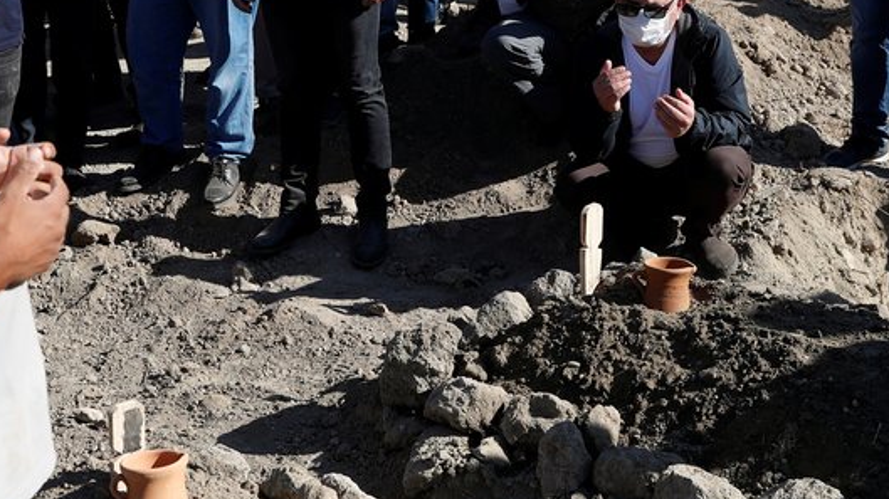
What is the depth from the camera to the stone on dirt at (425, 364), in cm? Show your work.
Opposite edges: (420, 321), (420, 407)
Real span parallel to the image plane ≈ 29.4 cm
Span in the image = 407 - 321 = 86 px
Focal length ≈ 1510 px
Depth = focal length × real span / span in the image = 1510 × 29.4 / 86 = 516.2 cm
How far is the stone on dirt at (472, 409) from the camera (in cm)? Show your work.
Opposite edges: (424, 403), (508, 403)
Real span parallel to the image plane ≈ 27.5 cm
Span in the image = 508 - 424 = 84 px
Depth = focal length × real span / span in the image = 1510 × 27.5 / 84 = 494.3 cm
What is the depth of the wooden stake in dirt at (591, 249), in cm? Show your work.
Opposite edges: (592, 202), (589, 296)
Real span parallel to the image plane ≈ 35.1 cm
Span in the image = √((592 - 589)² + (296 - 202)²) = 94 px
Depth = focal length × real span / span in the image = 1510 × 35.1 / 94 = 563.8 cm
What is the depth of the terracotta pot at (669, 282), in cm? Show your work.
Opposite edges: (669, 256), (669, 314)
Real span parallel to the image plane ≈ 20.7 cm
Span in the image = 314 - 256 = 58 px
Depth = focal length × real span / span in the image = 1510 × 20.7 / 58 = 538.9 cm
